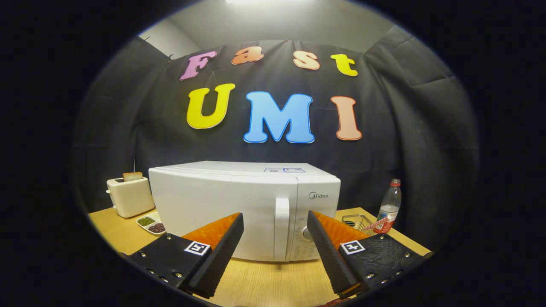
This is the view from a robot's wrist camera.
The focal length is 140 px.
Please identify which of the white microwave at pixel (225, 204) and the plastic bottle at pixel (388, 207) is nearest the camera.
The white microwave
